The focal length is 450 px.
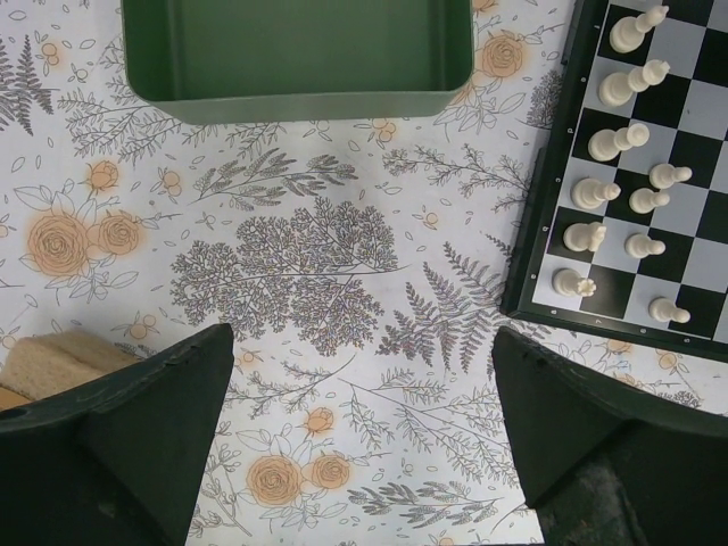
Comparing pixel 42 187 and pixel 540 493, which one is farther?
pixel 42 187

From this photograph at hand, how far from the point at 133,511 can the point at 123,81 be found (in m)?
0.286

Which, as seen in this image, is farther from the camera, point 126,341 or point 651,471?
point 126,341

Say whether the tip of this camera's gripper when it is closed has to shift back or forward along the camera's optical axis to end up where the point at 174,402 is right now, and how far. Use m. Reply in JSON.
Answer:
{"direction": "back", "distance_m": 0.045}

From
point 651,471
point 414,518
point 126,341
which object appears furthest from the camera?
point 414,518

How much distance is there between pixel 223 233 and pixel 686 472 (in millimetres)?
281

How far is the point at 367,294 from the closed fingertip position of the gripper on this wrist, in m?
0.156

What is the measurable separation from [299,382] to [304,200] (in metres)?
0.126

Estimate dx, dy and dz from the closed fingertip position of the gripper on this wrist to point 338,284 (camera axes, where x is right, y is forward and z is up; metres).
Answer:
(-0.017, 0.154, 0.014)

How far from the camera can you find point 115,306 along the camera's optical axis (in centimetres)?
30.1

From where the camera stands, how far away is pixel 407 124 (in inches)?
11.53

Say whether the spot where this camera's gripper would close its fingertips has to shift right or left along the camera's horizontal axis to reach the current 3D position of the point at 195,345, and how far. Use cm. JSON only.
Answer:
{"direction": "left", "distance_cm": 4.4}

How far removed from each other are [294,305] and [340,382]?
6.4cm

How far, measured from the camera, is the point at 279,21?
0.925 ft

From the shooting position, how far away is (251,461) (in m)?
0.316

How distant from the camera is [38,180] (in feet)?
0.954

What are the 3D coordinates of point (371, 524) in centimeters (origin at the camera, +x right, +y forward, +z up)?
(0.4, 32.4, -18.3)

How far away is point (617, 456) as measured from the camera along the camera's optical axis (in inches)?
2.97

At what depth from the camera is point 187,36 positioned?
0.282 meters

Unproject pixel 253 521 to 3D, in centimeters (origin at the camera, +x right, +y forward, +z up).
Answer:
(-8.2, 32.2, -17.9)

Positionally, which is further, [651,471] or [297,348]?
[297,348]

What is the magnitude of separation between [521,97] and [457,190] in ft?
0.243

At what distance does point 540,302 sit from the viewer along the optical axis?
29.2cm

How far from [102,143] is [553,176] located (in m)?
0.294

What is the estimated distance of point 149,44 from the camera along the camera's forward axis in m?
0.252

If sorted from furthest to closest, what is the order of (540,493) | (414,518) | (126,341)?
(414,518)
(126,341)
(540,493)

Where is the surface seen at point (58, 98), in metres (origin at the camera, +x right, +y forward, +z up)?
(-0.200, 0.285, 0.116)
